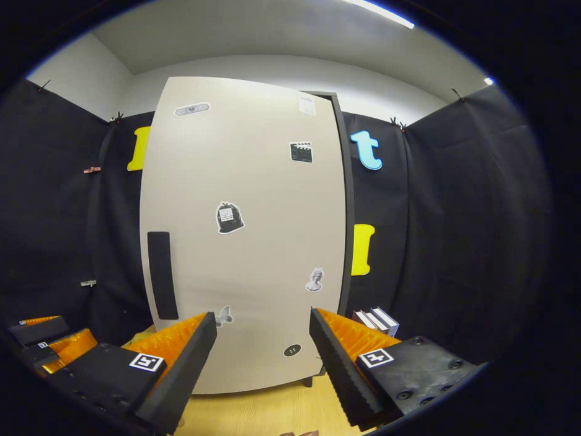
depth of the surface at x=372, y=131 -> Approximately 43.2 inches
What is the depth separation between the surface at x=258, y=131 and the surface at x=115, y=282, the farther of the two? -> Approximately 8.2 inches
With the surface at x=133, y=249 as zero, what's the depth of the surface at x=405, y=309? -> Approximately 16.1 inches
